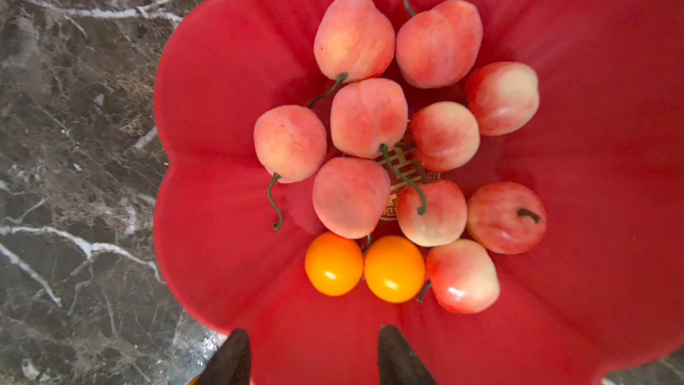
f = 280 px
**Question:** If this photo were rotated a quarter turn anticlockwise, which part would the fruit bowl at (589, 12) end up in, top or bottom?
**Answer:** top

**Question:** As a diptych made by cutting this image in two, which panel shows the part of the fruit bowl at (589, 12), right or left?
**Answer:** right

